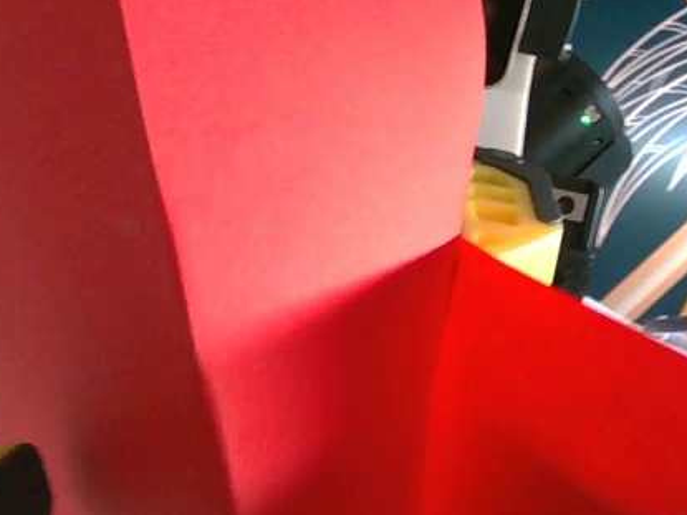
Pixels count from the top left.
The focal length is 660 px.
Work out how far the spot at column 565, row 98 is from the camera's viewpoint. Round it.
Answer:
10 inches
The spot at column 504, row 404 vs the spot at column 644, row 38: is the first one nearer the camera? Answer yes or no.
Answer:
yes
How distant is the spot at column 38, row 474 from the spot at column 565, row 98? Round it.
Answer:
9 inches
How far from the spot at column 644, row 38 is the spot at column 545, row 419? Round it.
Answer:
28 inches
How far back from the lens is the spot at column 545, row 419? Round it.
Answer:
4 inches
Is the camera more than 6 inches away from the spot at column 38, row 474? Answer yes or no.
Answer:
no
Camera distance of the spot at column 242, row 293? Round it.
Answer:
3 inches
